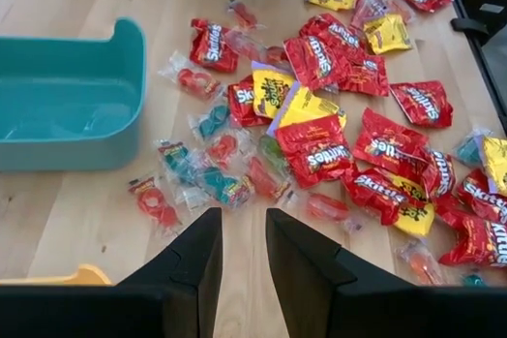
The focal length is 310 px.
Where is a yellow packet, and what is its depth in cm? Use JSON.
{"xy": [385, 29], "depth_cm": 44.4}
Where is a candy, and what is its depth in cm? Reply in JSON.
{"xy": [426, 106], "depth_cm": 38.9}
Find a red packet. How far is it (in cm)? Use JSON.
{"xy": [213, 55], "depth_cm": 39.3}
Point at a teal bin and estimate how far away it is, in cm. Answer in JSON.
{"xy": [26, 104], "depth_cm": 33.6}
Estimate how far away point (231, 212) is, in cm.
30.5
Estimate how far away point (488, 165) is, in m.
0.35
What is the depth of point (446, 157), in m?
0.34
